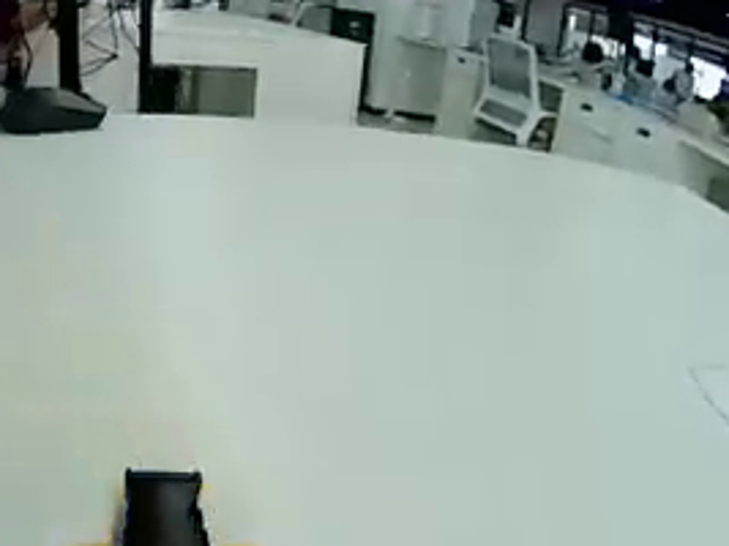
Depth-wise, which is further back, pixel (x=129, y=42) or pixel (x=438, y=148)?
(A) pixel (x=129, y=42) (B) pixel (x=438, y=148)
A
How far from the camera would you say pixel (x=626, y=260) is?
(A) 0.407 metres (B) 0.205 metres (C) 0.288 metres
A
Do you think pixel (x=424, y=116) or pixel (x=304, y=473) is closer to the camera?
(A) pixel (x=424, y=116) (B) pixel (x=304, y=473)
B
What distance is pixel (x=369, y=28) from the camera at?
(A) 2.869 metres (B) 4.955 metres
B
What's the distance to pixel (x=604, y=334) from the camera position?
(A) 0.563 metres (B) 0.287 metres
B
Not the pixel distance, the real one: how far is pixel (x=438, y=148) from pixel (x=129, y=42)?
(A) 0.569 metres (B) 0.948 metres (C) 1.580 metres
C
